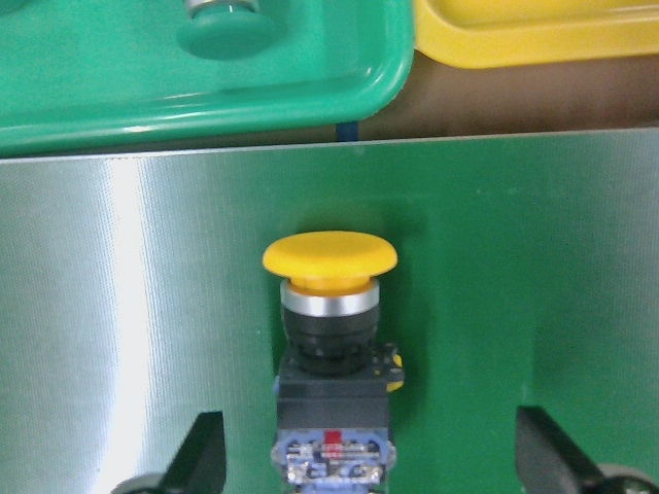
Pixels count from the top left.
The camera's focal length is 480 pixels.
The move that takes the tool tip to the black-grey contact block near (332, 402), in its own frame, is 0.012 metres to the left, 0.014 metres up and 0.016 metres back.
